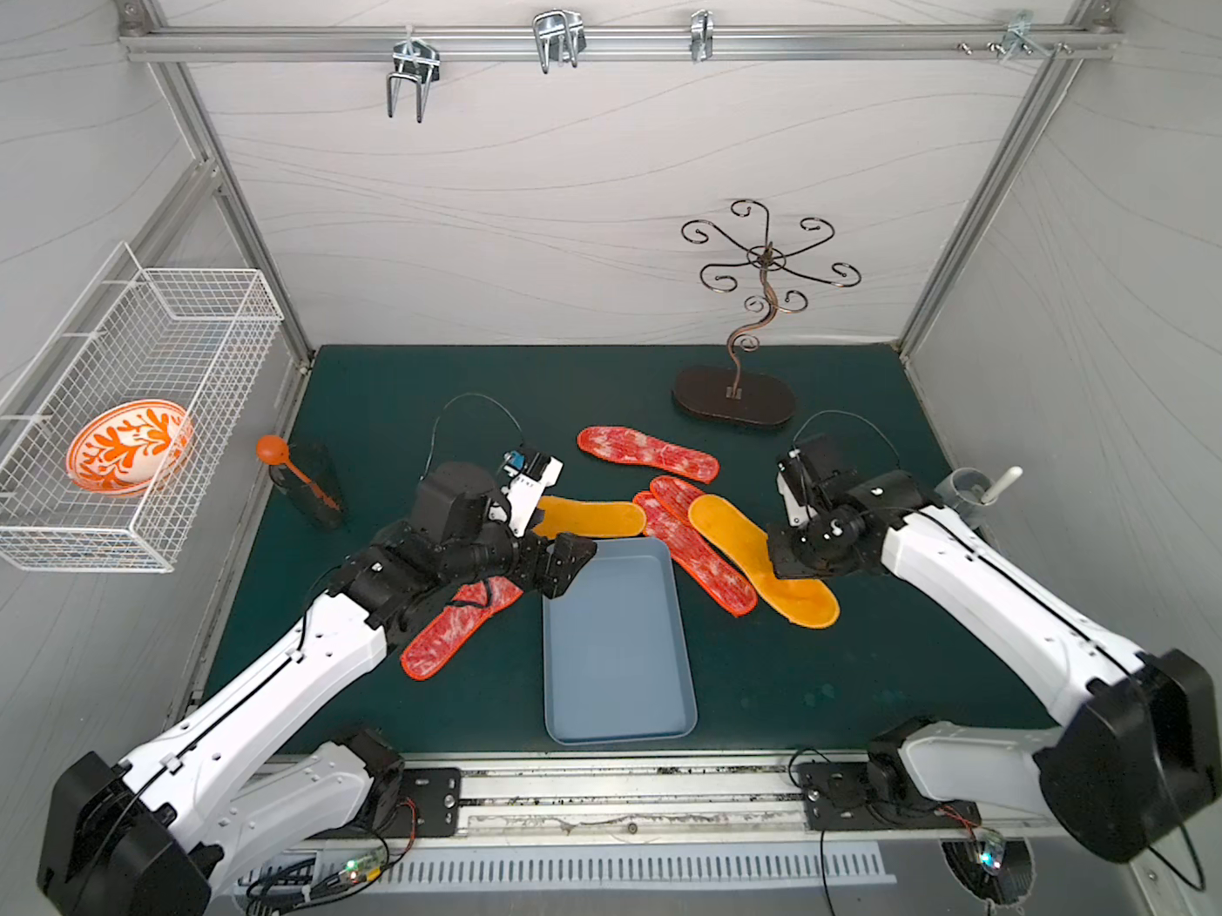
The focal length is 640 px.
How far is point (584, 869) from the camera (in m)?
0.715
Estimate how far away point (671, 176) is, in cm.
100.7
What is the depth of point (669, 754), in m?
0.798
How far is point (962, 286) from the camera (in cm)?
112.6
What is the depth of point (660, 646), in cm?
87.8
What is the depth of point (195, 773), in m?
0.415
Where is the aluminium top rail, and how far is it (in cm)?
(138, 44), 79.0 cm
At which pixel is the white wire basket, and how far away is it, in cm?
(104, 458), 65.8 cm
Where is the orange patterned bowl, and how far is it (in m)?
(126, 447), 0.675 m
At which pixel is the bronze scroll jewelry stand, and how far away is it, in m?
(719, 392), 1.154 m
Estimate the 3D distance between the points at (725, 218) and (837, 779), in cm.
76.6
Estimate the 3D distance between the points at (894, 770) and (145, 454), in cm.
86.0
